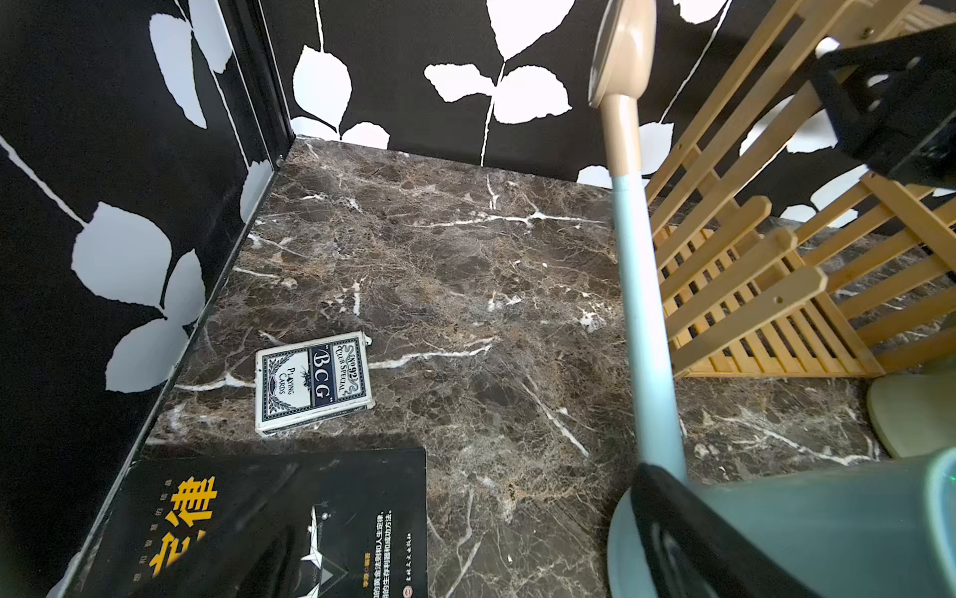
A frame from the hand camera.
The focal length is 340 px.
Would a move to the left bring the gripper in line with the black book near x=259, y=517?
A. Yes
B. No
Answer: A. Yes
